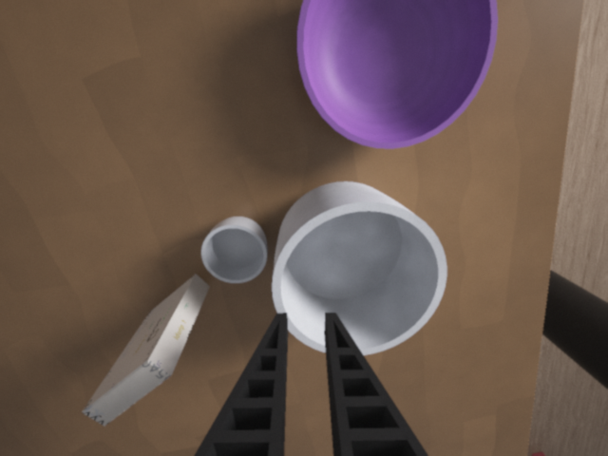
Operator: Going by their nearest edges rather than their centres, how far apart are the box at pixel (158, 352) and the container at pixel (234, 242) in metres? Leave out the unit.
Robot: 0.02
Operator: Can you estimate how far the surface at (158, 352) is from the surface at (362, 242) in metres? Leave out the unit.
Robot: 0.13
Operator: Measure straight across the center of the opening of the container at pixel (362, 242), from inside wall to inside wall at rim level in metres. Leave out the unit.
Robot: 0.08
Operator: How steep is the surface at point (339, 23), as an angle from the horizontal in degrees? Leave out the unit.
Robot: 24
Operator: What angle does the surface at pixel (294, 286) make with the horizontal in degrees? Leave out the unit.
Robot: 86
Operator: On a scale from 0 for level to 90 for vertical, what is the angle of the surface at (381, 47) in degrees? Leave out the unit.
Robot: 0
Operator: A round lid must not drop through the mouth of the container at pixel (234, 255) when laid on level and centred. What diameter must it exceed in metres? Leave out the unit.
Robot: 0.03
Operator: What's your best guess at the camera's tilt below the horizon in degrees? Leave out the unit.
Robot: 69
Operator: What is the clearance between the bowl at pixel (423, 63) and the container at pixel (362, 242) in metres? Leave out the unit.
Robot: 0.02
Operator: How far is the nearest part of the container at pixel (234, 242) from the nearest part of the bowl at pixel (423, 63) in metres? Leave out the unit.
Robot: 0.07
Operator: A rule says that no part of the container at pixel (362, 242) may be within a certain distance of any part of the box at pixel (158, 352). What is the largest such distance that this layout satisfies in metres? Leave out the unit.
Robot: 0.05
